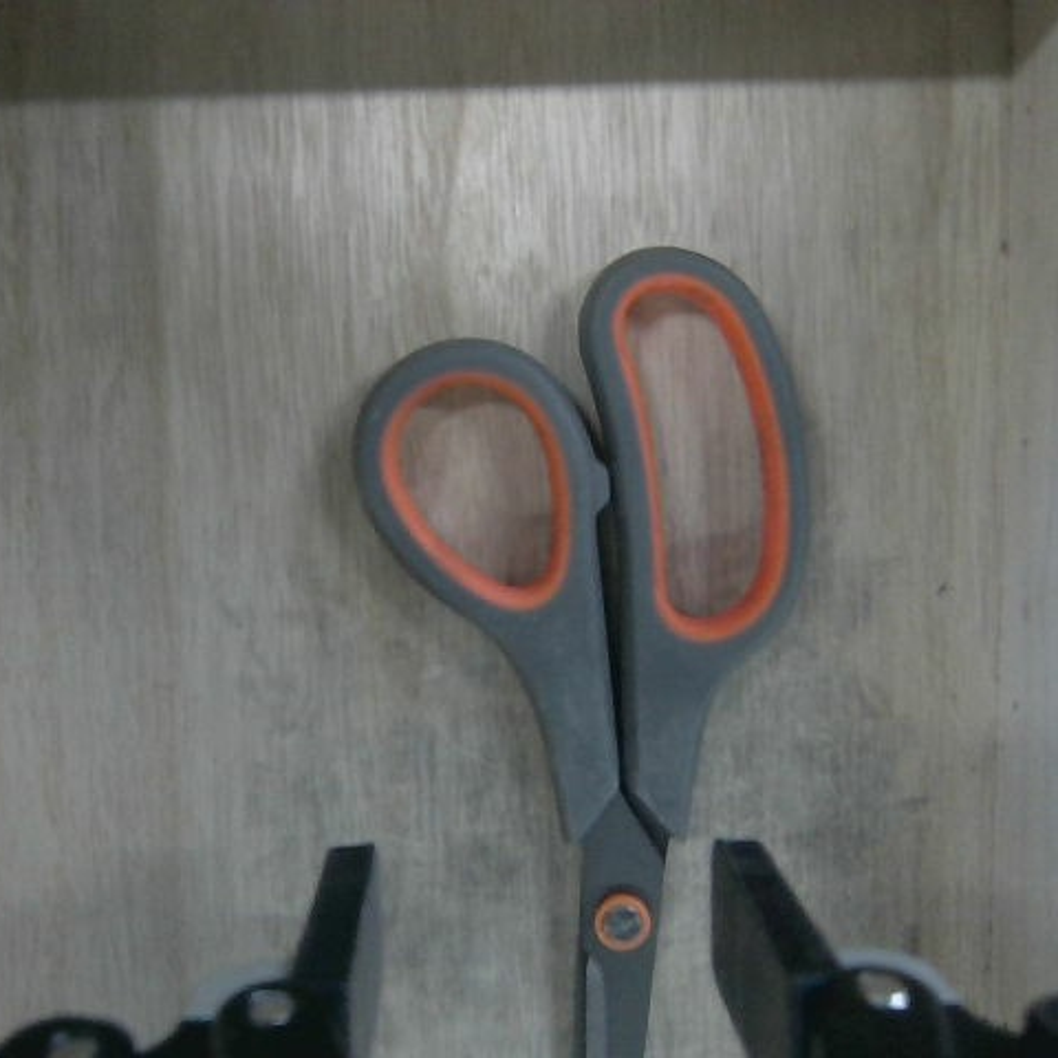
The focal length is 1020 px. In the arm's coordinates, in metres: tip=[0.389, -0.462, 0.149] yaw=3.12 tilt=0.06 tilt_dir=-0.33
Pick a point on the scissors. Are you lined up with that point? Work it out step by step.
Scissors: pixel (622, 671)
Spot straight below the gripper: (542, 821)
Error right in the image ≈ 0.015 m
Error up in the image ≈ 0.030 m
Image right, in the arm's axes = (cos(yaw), sin(yaw)) = (cos(3.12), sin(3.12)) = (-1.000, 0.022)
Image up, in the arm's axes = (-sin(yaw), cos(yaw)) = (-0.022, -1.000)
Move = error right × image right + error up × image up = 0.015 × (-1.000, 0.022) + 0.030 × (-0.022, -1.000) = (-0.016, -0.030) m
New position = tip + move = (0.389, -0.462) + (-0.016, -0.030) = (0.373, -0.492) m
Distance to move = √((-0.016)² + (-0.030)²) = 0.034 m
Lined up (within 0.02 m)? 0.034 ≥ 0.02, so no
